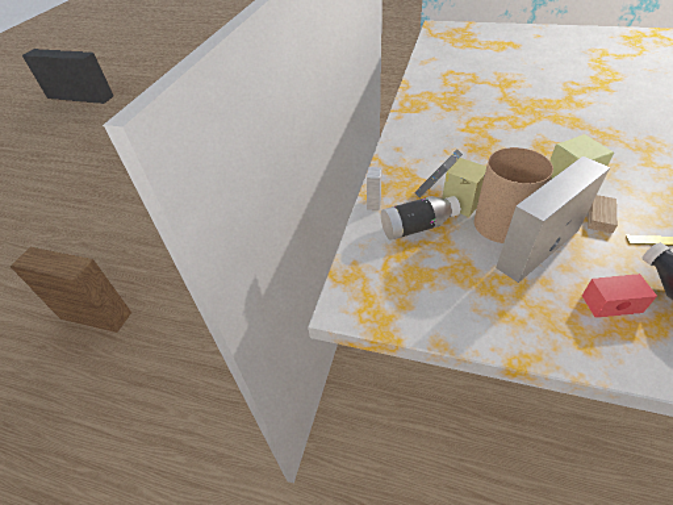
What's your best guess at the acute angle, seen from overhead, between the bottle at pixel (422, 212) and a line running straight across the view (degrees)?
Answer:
Approximately 18°.
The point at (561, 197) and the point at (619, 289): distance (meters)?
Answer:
Approximately 0.131m.
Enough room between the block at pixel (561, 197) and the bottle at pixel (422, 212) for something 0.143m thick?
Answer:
Nope.
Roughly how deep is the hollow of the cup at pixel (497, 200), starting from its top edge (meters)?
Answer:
Approximately 0.108m.
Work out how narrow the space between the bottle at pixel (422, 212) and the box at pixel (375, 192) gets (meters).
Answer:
Approximately 0.034m.
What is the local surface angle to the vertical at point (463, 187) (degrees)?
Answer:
Approximately 1°.
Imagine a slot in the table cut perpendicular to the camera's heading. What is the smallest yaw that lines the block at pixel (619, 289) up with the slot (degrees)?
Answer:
Approximately 4°.
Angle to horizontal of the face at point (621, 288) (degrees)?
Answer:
Approximately 0°.
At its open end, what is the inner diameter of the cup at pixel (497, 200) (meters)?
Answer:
Approximately 0.081m.
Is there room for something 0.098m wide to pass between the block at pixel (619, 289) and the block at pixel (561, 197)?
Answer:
Nope.
